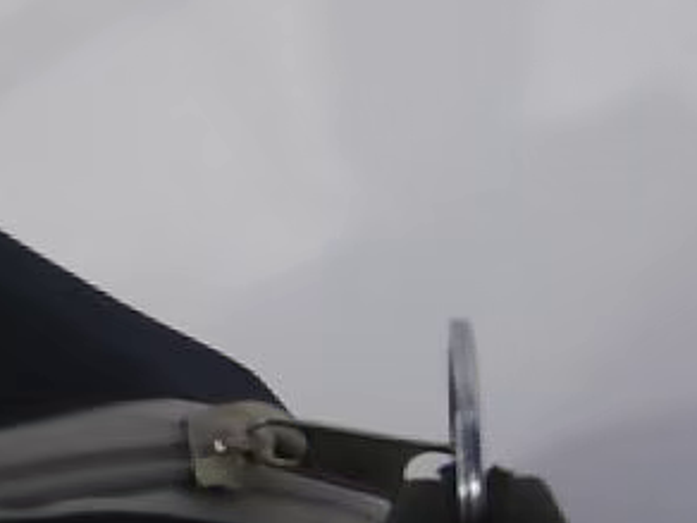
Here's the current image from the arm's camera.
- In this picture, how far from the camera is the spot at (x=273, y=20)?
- Depth: 47.4 centimeters.
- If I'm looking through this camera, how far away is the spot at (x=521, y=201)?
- About 36.0 centimeters from the camera.
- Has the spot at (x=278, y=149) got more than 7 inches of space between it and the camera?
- Yes.
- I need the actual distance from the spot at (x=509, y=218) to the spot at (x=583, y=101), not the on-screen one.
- 4.9 centimeters
